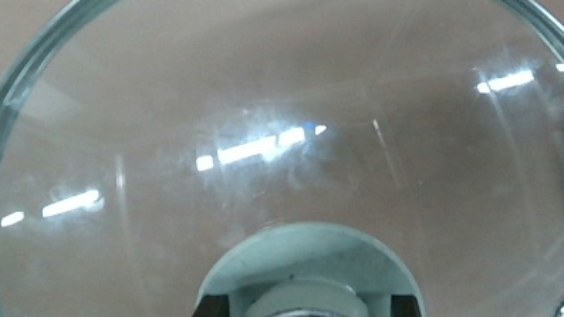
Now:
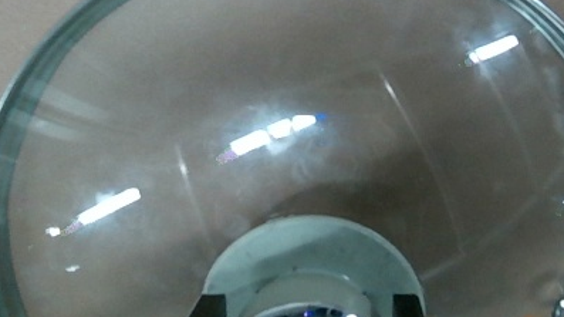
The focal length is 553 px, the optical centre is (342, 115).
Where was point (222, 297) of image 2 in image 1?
on the gripper
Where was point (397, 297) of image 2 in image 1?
on the gripper
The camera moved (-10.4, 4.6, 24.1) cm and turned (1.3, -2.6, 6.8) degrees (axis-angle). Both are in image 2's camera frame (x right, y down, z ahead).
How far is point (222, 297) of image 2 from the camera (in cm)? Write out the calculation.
Same point in image 1: it moves with the camera, so can't triangulate
Depth ~ 15.8 cm
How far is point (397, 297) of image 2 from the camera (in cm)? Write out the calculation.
Same point in image 1: it moves with the camera, so can't triangulate
Depth ~ 15.5 cm
